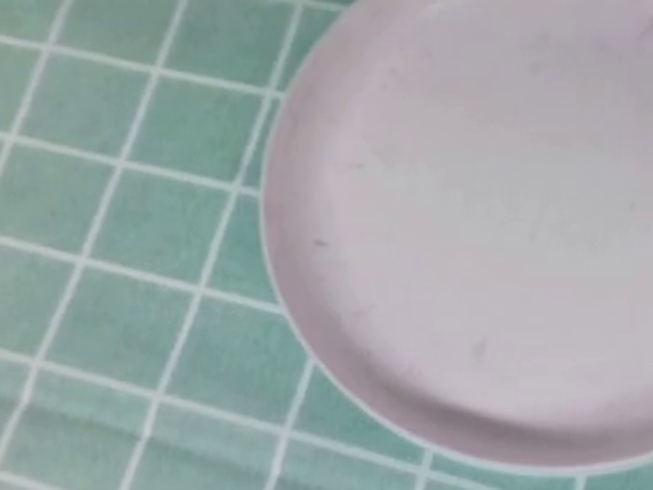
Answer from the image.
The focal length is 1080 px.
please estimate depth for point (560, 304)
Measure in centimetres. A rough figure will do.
Close to 36 centimetres.

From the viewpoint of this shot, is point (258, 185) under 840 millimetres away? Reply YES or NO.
YES

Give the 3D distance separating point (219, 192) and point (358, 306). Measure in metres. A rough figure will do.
About 0.07 metres apart.

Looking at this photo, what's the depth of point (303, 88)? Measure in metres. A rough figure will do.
About 0.39 metres.

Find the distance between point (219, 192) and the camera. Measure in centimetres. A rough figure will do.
41 centimetres from the camera.

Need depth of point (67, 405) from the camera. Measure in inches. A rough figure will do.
16 inches.

